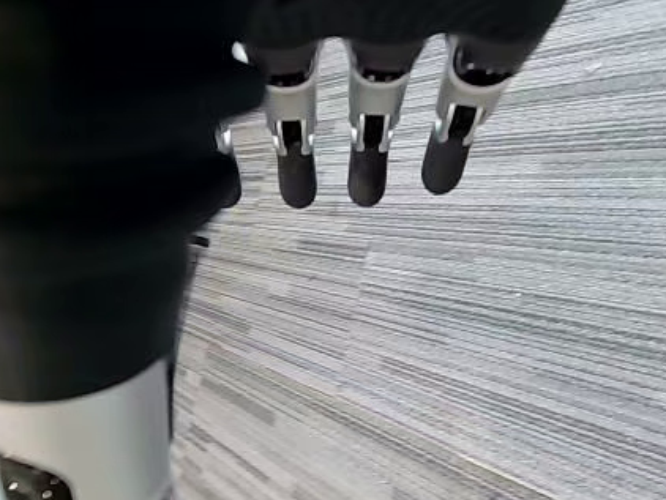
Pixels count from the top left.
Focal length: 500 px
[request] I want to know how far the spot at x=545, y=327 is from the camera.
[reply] 63.4 cm
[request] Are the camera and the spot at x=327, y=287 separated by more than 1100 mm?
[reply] no
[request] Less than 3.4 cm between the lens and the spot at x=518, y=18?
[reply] no
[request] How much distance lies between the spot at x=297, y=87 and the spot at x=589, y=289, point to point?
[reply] 58.2 cm
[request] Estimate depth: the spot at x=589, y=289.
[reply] 61.2 cm
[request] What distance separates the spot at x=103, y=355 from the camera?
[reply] 5.5 cm
